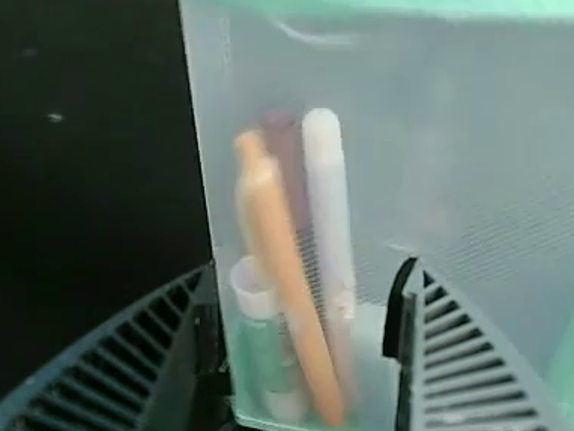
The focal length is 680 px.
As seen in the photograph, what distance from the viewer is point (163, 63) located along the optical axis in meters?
0.356

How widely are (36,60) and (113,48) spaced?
4.0 cm

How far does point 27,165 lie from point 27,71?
0.056 metres

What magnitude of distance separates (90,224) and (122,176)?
2.8cm

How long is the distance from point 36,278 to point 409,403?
243 mm

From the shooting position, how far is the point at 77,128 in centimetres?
33.6

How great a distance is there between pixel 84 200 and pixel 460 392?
25.5 cm

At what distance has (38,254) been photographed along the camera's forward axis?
0.308 m

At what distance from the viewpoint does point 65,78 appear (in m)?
0.347

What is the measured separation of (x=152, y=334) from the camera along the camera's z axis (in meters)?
0.117

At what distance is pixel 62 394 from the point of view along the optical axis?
98 millimetres

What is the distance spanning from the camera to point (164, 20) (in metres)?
0.368

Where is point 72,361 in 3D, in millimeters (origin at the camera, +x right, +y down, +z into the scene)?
(-32, 22, 103)

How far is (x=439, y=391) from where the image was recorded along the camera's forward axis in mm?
97

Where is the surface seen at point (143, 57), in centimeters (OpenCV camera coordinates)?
(-7.6, -8.4, 35.7)

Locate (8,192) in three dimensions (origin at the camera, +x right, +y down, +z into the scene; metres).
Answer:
(-0.131, -0.011, 0.318)

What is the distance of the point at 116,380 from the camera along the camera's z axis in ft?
0.341
